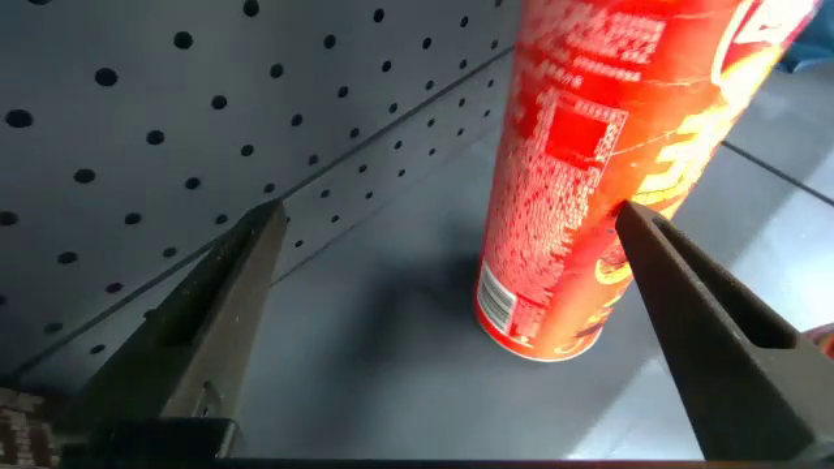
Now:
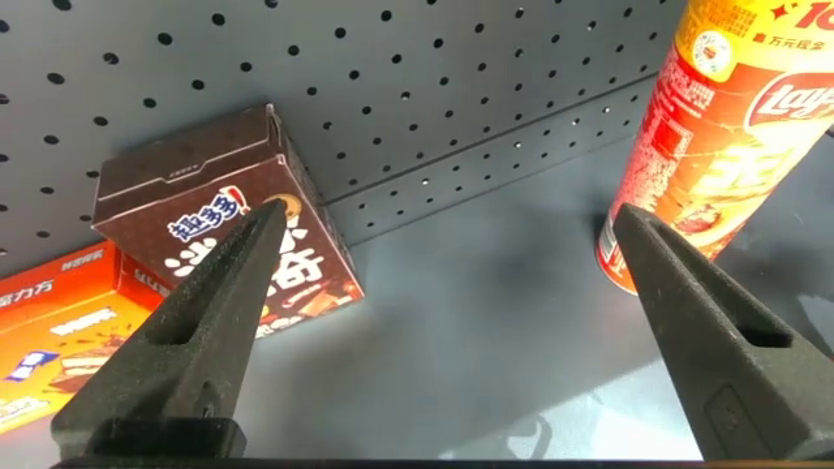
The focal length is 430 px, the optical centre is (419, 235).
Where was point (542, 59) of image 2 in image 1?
[320, 74]
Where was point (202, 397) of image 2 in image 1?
on the gripper
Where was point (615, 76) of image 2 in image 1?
[431, 79]
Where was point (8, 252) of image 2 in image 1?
out of view
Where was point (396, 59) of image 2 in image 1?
[19, 119]
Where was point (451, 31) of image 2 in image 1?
[124, 53]
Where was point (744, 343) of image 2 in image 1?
on the gripper
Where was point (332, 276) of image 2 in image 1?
out of view
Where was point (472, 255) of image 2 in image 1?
[304, 361]
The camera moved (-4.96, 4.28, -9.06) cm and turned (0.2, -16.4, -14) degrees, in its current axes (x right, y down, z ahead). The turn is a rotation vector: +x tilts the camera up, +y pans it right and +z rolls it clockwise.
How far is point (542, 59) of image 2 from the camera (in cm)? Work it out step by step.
In image 1: (320, 74)
Lens distortion: small
With the camera's turn undone = (320, 74) rotated by (-0.2, 16.4, 14) degrees = (485, 73)
Disparity in x = 485 - 542 = -57 px
Pixels from centre = 485 - 419 = 66 px
Depth = (focal length * move right - pixels from centre * move ahead) / disparity = (430 * (-4.96) - 66 * (-9.06)) / (-57) = (-2132.8 - (-597.96)) / (-57) = -1534.84 / (-57) = 26.9 cm
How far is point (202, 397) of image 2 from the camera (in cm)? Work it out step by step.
In image 1: it moves with the camera, so can't triangulate
Estimated depth: about 7.5 cm
